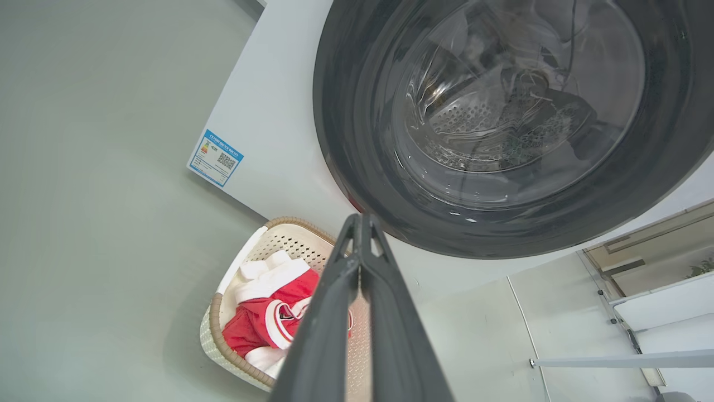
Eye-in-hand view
what depth is the point at <125, 358> at
In meters, please.
That's 0.355 meters.
Work out how far the point at <140, 369> is from the camera's viewpoint. In meters, please.
0.361 meters.
how far away is the point at <377, 195> from the camera in this shot
In meters, please.
Roughly 0.430 meters.
For this image, determine the depth of the point at <614, 228>. In meters, please.
I'd estimate 0.396 meters.
Say the depth of the point at <154, 346>. In meters, please.
Approximately 0.383 meters.
